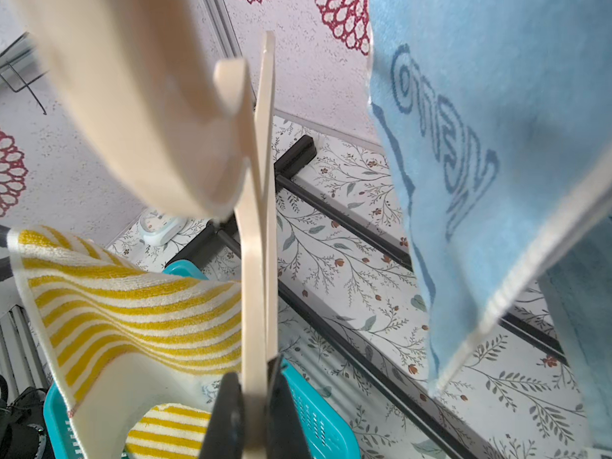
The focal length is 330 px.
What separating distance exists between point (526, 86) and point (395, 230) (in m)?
0.496

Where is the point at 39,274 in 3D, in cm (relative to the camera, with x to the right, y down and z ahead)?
(-15.8, 2.5, 17.5)

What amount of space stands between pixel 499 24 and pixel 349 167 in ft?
1.915

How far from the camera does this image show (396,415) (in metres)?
0.446

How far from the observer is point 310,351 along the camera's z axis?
50.3cm

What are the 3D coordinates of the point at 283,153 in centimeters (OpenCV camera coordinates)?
(-5.8, -16.5, 75.5)

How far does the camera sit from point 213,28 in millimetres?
737

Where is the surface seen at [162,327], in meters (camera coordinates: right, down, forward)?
(-0.095, 0.060, 0.209)

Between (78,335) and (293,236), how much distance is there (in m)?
0.437

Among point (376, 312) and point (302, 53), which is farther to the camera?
point (302, 53)

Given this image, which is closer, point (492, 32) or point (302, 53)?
point (492, 32)

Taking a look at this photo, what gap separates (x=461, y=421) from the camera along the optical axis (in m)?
0.434

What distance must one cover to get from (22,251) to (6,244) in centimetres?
1.2

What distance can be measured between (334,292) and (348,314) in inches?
1.56

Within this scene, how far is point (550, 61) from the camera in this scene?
0.088 metres

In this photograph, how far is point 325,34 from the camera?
1.993 feet

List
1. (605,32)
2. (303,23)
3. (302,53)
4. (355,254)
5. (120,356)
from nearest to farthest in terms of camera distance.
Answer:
(605,32)
(120,356)
(355,254)
(303,23)
(302,53)

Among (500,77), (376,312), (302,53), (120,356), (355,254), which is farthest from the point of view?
(302,53)

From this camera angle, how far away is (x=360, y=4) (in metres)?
0.525

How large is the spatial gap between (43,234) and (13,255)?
0.72 inches

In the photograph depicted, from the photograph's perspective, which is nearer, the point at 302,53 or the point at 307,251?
the point at 307,251

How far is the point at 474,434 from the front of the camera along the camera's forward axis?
0.425m

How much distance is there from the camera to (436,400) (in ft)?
1.474
